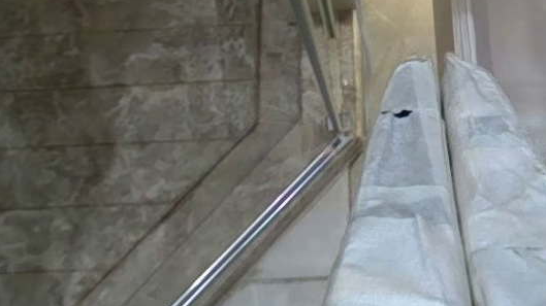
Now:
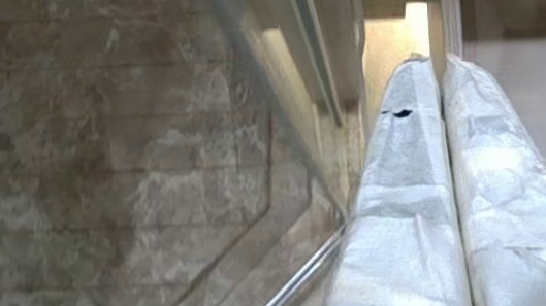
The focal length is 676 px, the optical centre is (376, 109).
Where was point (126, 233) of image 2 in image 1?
[105, 150]
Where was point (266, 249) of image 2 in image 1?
[254, 165]
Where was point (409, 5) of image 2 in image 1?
out of view
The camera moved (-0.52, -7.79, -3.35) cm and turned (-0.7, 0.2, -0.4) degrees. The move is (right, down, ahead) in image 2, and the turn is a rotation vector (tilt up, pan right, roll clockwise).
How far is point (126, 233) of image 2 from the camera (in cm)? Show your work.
In image 1: (105, 150)
Lens distortion: small
With the camera's turn undone = (105, 150) rotated by (0.7, -0.2, 0.4) degrees = (102, 140)
Parallax in y = 140 − 233 = -93 px
Pixels from centre = 140 − 109 = 31 px
Depth = (focal length × move down − pixels from centre × move ahead) / parallax = (676 × (-7.79) − 31 × (-3.35)) / (-93) = (-5266.04 − (-103.85)) / (-93) = -5162.19 / (-93) = 55.5 cm
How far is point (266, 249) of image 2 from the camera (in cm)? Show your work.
In image 1: (254, 165)
Lens distortion: small
With the camera's turn undone = (254, 165) rotated by (0.7, -0.2, 0.4) degrees = (251, 156)
Parallax in y = 156 − 249 = -93 px
Pixels from centre = 156 − 109 = 47 px
Depth = (focal length × move down − pixels from centre × move ahead) / parallax = (676 × (-7.79) − 47 × (-3.35)) / (-93) = (-5266.04 − (-157.45)) / (-93) = -5108.59 / (-93) = 54.9 cm
